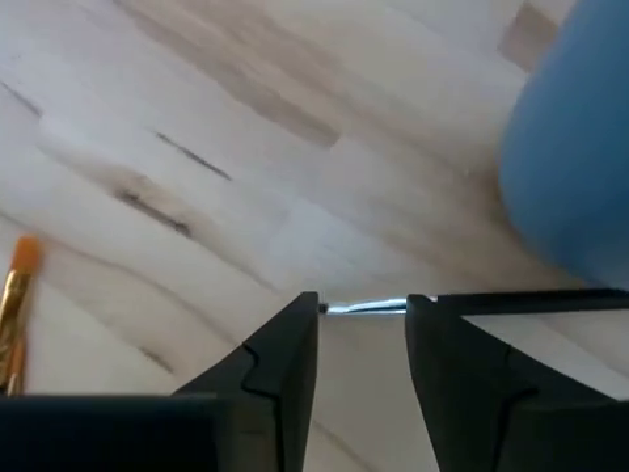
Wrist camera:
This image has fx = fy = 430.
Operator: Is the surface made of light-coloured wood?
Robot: Yes, it looks like pale wood.
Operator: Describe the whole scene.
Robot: A black two-fingered gripper reaches in from the bottom over a pale wooden surface, with a thin black-handled brush with a silver metal part at its fingertips. Part of a smooth blue object is at the upper right. At the left edge there are orange-tipped brushes with gold-coloured metal parts.
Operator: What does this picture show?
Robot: It shows a black gripper over a pale wooden surface with a few brushes and part of a blue object.
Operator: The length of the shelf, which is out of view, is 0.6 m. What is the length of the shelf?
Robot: The shelf is 0.6 m long.
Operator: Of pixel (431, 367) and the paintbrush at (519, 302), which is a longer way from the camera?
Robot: paintbrush at (519, 302)
